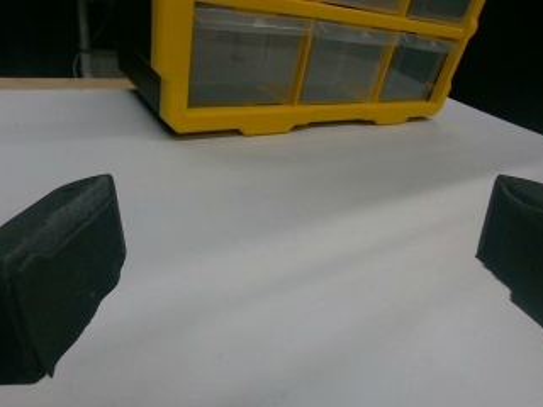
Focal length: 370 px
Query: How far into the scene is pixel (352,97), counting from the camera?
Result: The depth is 42.1 cm.
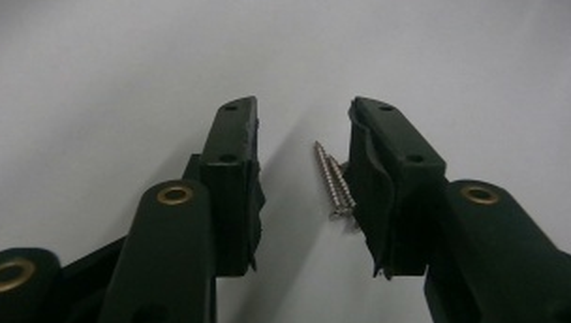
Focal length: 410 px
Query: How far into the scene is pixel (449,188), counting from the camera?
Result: The depth is 7.5 cm.
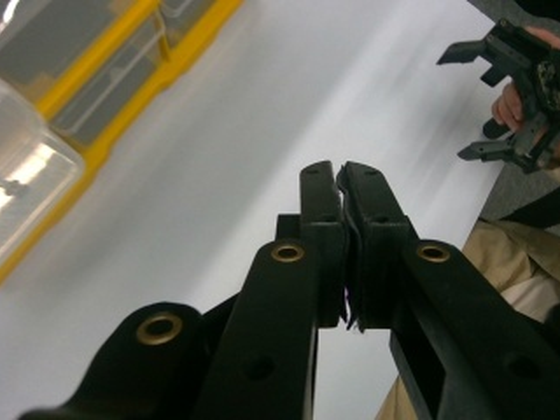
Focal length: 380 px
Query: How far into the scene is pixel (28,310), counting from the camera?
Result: The depth is 35.1 cm.
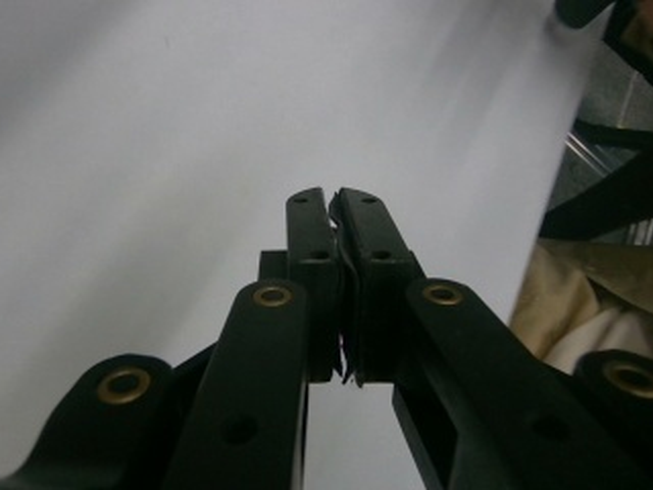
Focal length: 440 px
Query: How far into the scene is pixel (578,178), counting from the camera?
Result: The depth is 131.3 cm.
